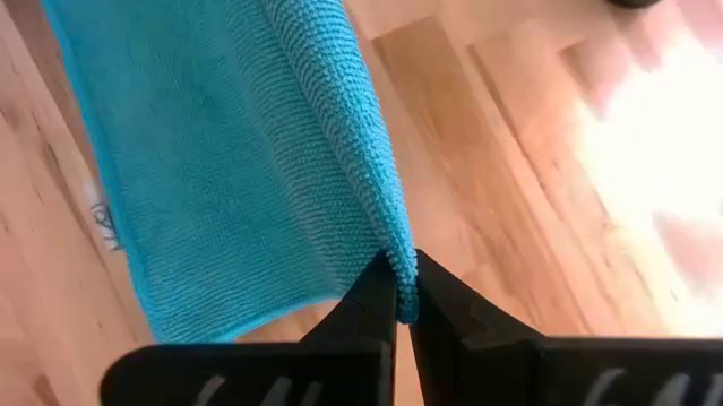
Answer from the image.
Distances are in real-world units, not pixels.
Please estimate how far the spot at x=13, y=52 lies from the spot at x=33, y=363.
12.1 cm

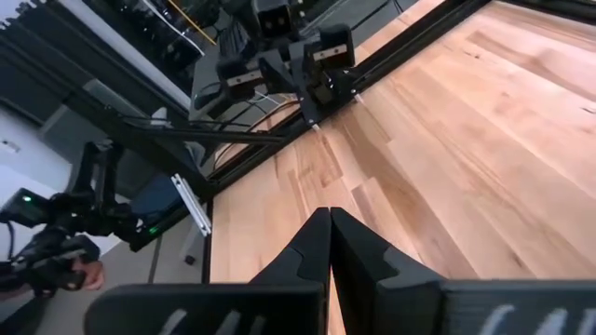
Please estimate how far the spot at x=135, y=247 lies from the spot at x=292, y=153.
50.0 cm

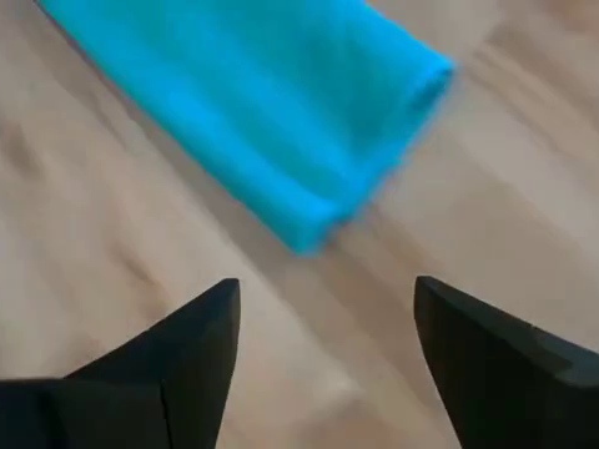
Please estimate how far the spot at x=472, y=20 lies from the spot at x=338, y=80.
4.8 cm

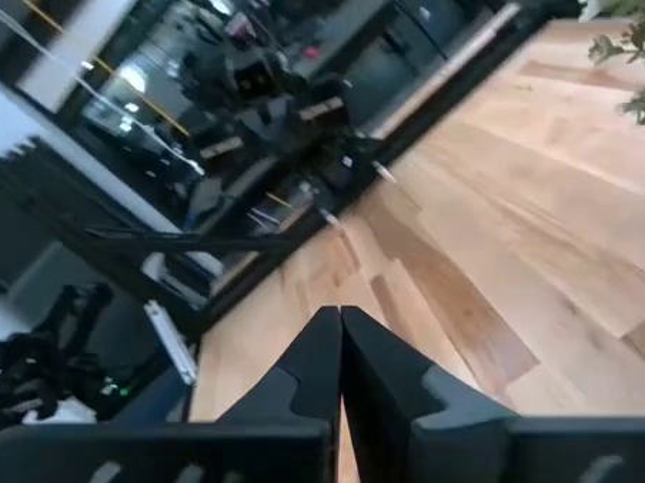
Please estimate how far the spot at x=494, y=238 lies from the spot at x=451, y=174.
15.6 cm

